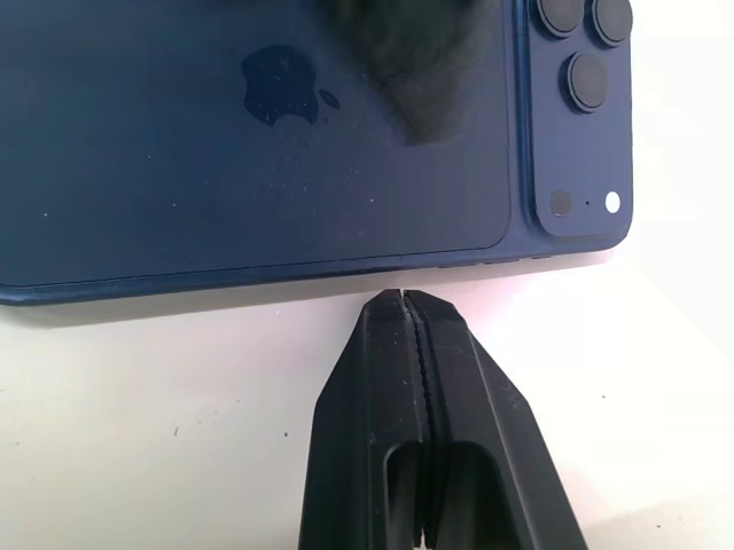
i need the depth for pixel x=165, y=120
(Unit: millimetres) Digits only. 88
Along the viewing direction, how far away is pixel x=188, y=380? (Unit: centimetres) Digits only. 10.0
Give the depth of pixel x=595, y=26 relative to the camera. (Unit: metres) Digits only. 0.126
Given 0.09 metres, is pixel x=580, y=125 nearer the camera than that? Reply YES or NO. NO
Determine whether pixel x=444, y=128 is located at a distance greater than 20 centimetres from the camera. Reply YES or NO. NO
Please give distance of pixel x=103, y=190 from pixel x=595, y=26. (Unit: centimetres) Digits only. 13.3
